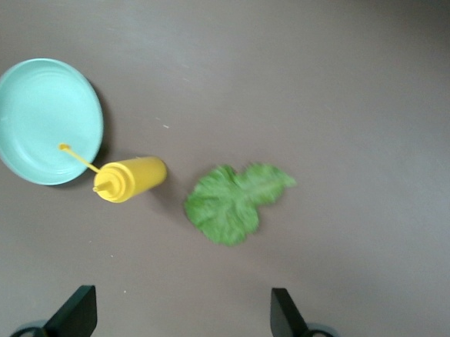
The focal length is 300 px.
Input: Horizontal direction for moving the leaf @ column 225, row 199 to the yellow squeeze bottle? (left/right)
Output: Left
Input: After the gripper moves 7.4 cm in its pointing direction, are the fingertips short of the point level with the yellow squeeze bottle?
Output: Yes
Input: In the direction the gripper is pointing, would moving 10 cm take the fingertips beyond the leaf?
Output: No
